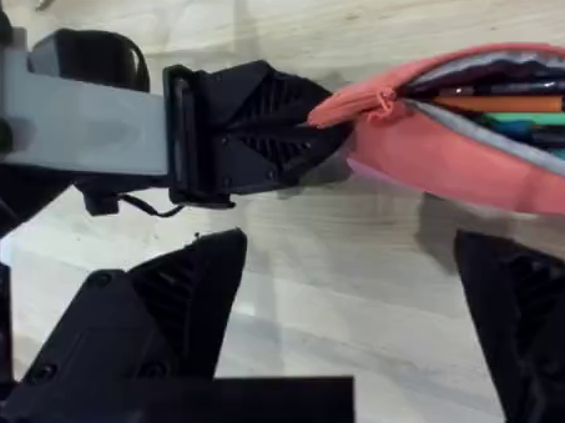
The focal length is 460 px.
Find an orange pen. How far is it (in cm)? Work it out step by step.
Location: (490, 104)
Edge pixels: (438, 104), (561, 104)
Span in the image = 561 - 438 = 123 px
True span ~ 7.4 cm
Depth = focal length * true span / span in the image = 460 * 7.4 / 123 = 27.7 cm
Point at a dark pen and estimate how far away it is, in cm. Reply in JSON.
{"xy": [529, 86], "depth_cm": 27.6}
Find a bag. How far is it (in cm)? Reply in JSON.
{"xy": [479, 166], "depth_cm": 26.3}
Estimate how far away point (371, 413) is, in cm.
40.1
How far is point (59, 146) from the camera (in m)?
0.283
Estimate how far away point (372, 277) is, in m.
0.391
